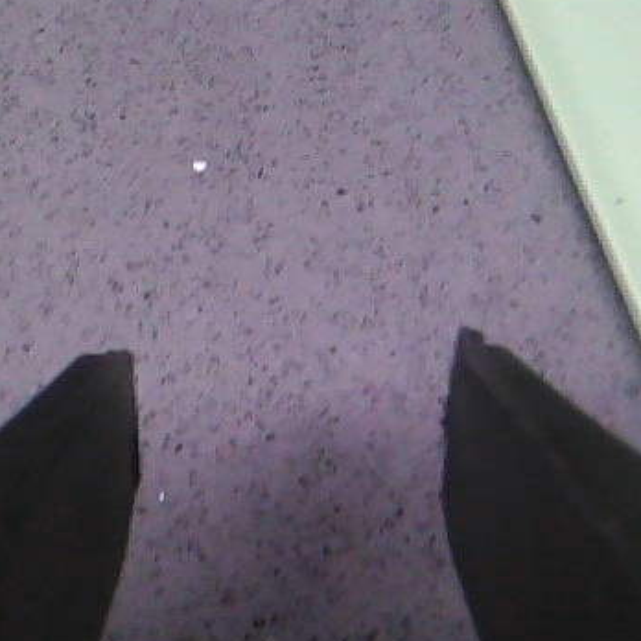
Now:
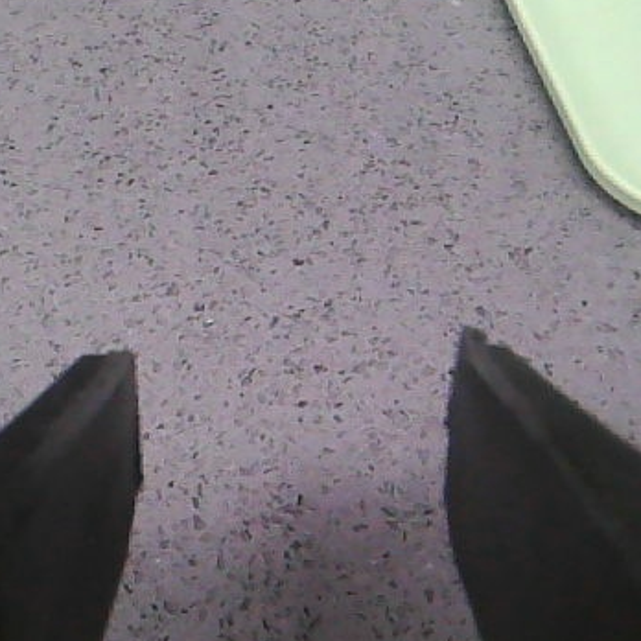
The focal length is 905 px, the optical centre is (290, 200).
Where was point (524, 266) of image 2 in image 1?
hidden
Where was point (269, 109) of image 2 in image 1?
[329, 357]
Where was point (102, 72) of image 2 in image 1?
[143, 300]
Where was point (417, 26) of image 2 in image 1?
[492, 251]
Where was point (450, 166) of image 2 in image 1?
hidden
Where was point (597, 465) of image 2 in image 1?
on the gripper
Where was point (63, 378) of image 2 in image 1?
on the gripper
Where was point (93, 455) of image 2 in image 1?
on the gripper
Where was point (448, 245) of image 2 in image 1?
hidden
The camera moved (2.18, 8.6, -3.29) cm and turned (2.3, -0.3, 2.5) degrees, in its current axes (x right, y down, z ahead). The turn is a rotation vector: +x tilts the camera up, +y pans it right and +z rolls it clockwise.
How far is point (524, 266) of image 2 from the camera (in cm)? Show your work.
In image 1: hidden, so can't triangulate
Estimated depth ≈ 26.3 cm
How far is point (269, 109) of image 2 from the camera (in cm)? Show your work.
In image 1: (329, 357)
Lens distortion: small
Without the rotation = (329, 357) rotated by (-2.3, 0.3, -2.5) degrees = (342, 393)
Shift in y = 393 − 109 = 284 px
Pixels from centre = 393 − 200 = 193 px
Depth = (focal length × move down − pixels from centre × move ahead) ÷ shift = (905 × 8.6 − 193 × (-3.29)) ÷ 284 = (7783 − (-634.97)) ÷ 284 = 8417.97 ÷ 284 = 29.6 cm
